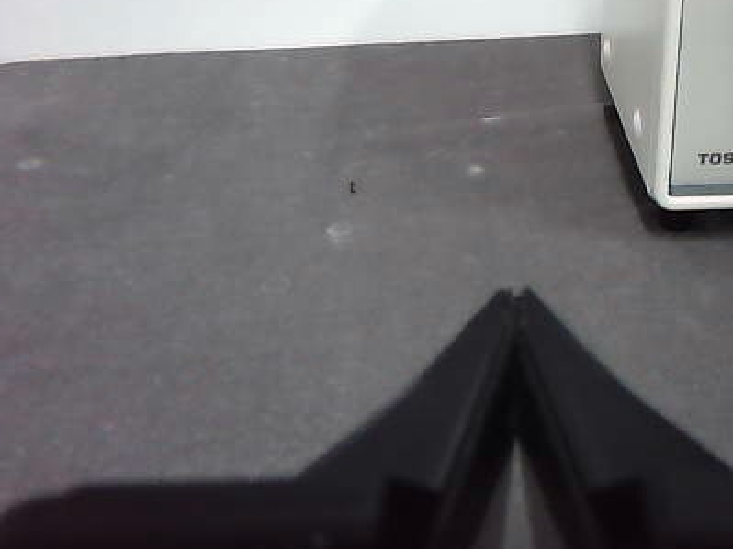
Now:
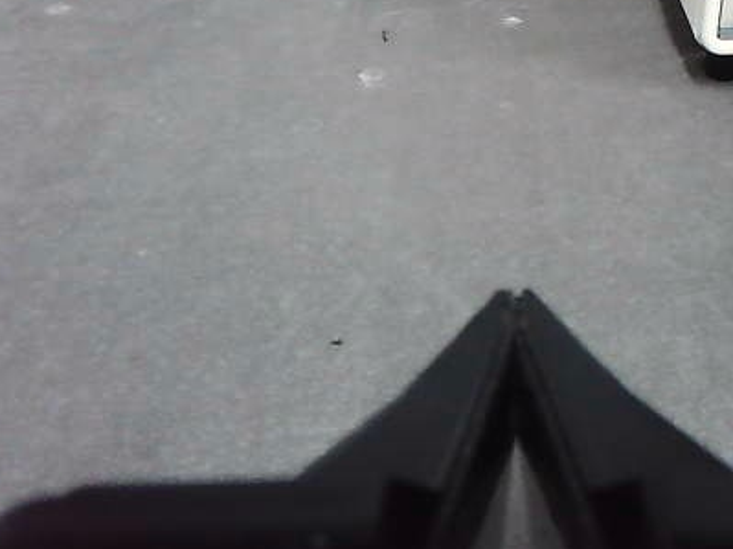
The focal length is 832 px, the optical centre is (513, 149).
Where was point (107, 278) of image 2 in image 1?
[73, 456]
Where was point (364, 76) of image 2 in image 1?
[333, 231]
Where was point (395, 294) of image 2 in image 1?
hidden
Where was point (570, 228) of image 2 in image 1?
hidden
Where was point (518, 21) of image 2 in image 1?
[482, 171]
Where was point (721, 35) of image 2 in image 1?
[672, 193]
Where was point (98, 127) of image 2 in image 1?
[67, 291]
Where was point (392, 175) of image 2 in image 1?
[359, 337]
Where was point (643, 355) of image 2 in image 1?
hidden
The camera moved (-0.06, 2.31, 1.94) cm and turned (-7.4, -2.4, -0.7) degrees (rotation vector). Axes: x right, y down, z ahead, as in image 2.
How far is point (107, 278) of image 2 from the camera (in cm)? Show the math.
Same point in image 1: (73, 456)
Lens distortion: small
Without the rotation = (73, 456) rotated by (7.4, 2.4, 0.7) degrees = (129, 329)
Shift in y = 329 - 278 = 51 px
Pixels from centre = 329 - 149 = 180 px
Depth = (focal length · move down - pixels from centre · move ahead) / shift = (832 · 2.31 - 180 · 1.94) / 51 = (1921.92 - 349.2) / 51 = 1572.72 / 51 = 30.8 cm
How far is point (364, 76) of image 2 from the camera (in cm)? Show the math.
Same point in image 1: (333, 231)
Lens distortion: small
Without the rotation = (333, 231) rotated by (7.4, 2.4, 0.7) degrees = (370, 121)
Shift in y = 121 - 76 = 45 px
Pixels from centre = 121 - 149 = -28 px
Depth = (focal length · move down - pixels from centre · move ahead) / shift = (832 · 2.31 - (-28) · 1.94) / 45 = (1921.92 - (-54.32)) / 45 = 1976.24 / 45 = 43.9 cm
